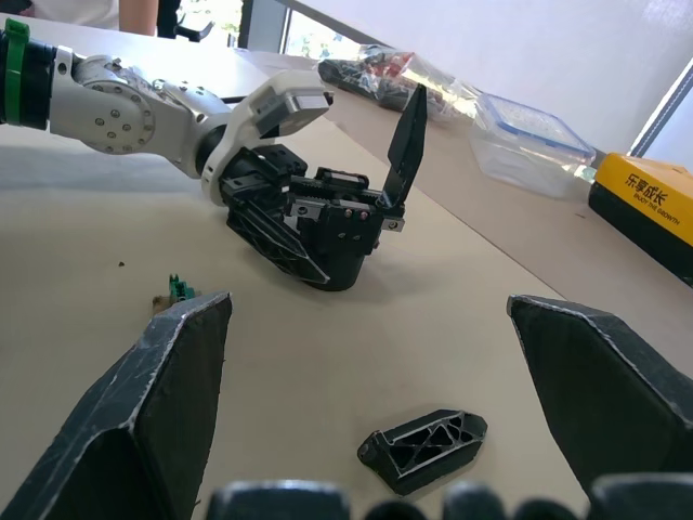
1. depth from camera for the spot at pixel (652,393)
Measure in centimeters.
Approximately 6.1 centimeters.
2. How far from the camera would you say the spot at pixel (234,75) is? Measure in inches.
Approximately 24.7 inches.
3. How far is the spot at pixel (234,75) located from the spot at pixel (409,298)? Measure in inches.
Approximately 19.4 inches.
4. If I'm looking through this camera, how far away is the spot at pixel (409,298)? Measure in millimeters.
Approximately 302 millimeters.
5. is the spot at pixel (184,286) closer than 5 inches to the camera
No.
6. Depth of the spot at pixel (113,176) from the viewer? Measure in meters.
Approximately 0.325 meters.
